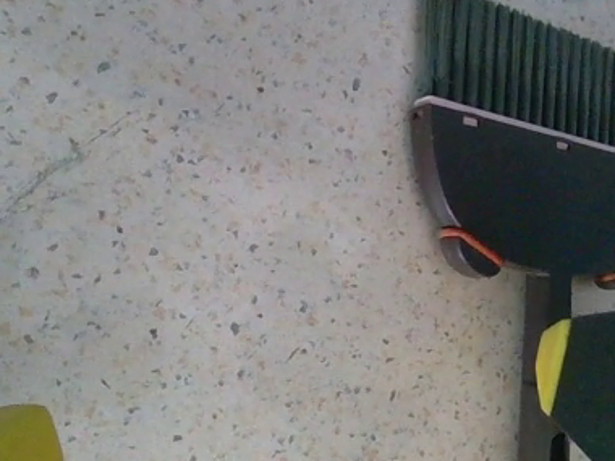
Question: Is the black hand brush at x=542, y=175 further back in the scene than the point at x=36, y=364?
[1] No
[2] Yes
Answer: 2

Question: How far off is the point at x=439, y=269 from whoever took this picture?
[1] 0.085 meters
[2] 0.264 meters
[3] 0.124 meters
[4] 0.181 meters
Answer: 2

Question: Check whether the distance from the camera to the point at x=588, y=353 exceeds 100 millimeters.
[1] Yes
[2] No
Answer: 1

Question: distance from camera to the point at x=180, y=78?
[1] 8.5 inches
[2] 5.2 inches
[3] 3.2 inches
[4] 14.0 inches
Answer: 1

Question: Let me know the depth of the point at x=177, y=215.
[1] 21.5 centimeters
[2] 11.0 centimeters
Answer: 1

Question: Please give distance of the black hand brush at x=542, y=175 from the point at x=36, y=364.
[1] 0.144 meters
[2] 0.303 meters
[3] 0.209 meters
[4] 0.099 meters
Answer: 3

